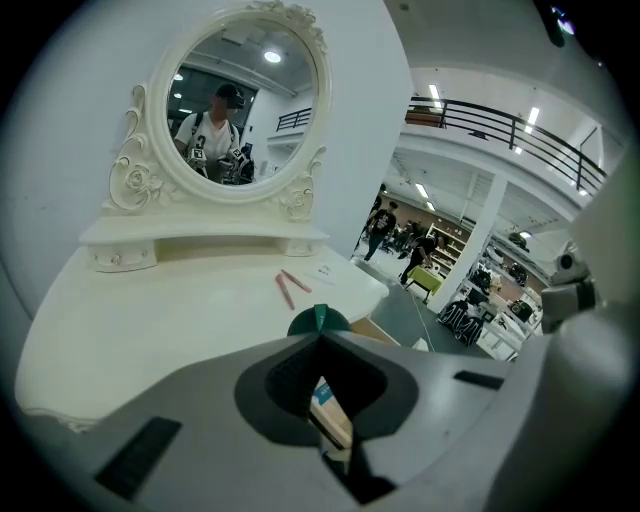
- Is pixel [426, 145] further away from the camera than pixel [455, 224]? Write 1 for yes and 0 for no.
- 0
- Which is further off, pixel [386, 288] or pixel [300, 307]?
- Pixel [386, 288]
- Distance between pixel [302, 247] and pixel [387, 282] please
- 107 inches
